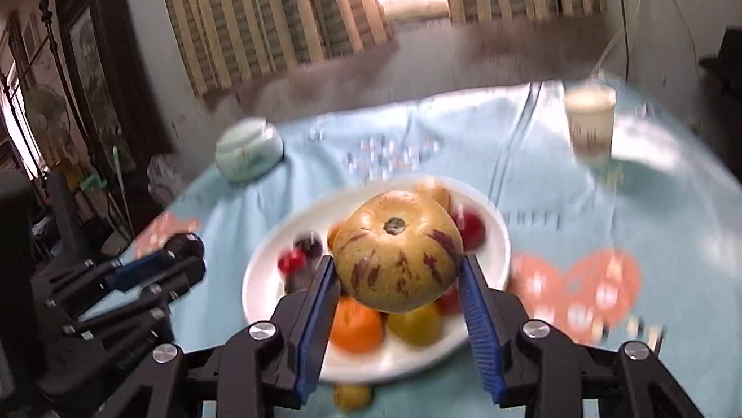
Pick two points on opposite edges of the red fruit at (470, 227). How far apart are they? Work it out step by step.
Actual size ≈ 4.3 cm
Edges: (462, 205), (478, 247)
Size in the image = √((478 - 462)² + (247 - 205)²) = 45 px
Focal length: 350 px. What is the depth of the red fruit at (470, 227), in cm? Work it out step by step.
Distance from the camera = focal length × actual size / size in the image = 350 × 4.3 / 45 = 33.4 cm
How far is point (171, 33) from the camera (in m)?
1.21
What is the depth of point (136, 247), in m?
0.47
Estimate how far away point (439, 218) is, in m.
0.12
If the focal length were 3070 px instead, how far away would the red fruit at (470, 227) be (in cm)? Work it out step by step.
Distance from the camera = focal length × actual size / size in the image = 3070 × 4.3 / 45 = 293.4 cm
